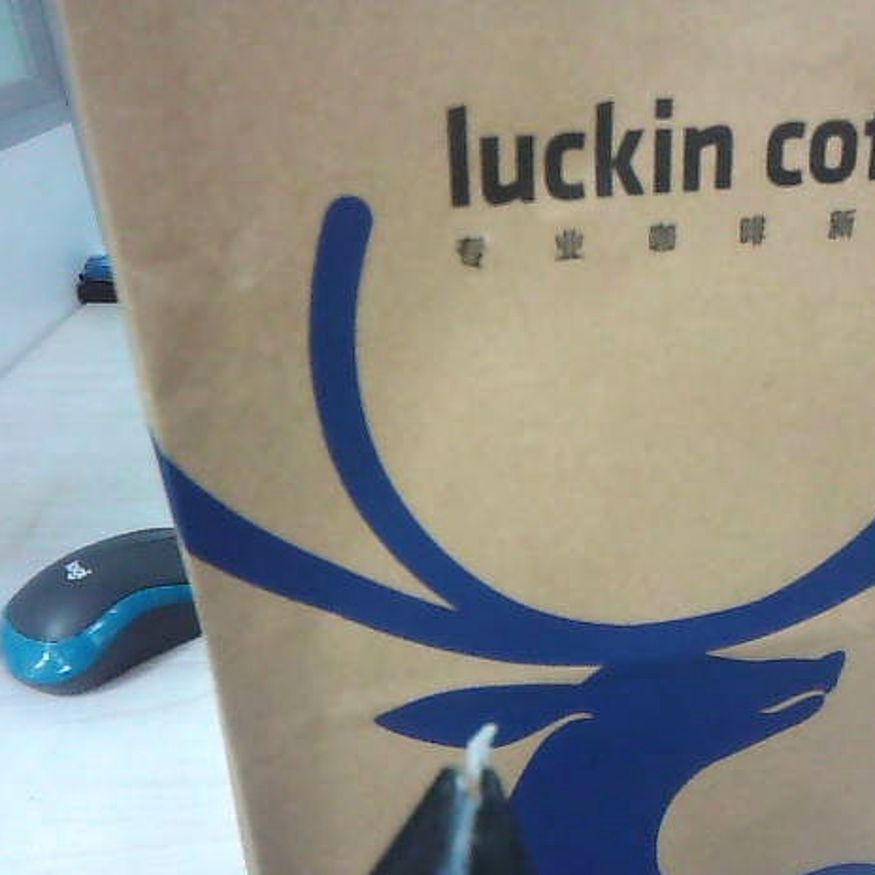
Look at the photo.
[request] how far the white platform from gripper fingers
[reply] 25.6 centimeters.
